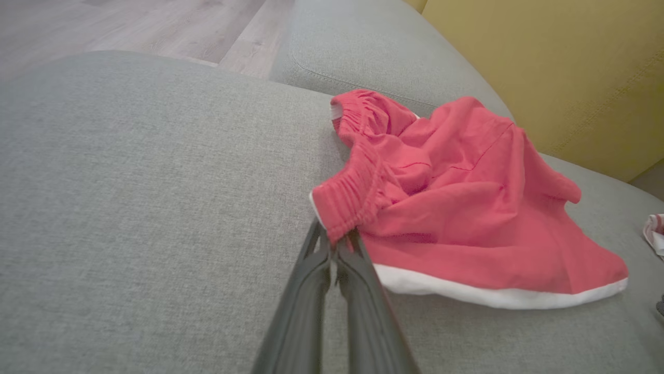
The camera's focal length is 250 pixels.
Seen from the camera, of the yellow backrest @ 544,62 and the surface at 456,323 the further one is the yellow backrest @ 544,62.
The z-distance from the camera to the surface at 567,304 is 18 cm.
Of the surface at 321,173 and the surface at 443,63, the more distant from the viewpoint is the surface at 443,63.
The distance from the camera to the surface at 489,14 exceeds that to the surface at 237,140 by 57 cm.
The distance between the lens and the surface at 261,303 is 13 cm.
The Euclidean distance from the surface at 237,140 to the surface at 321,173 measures 7 cm.
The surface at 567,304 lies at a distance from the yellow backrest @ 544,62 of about 65 cm.
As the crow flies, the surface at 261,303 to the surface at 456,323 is 12 cm.
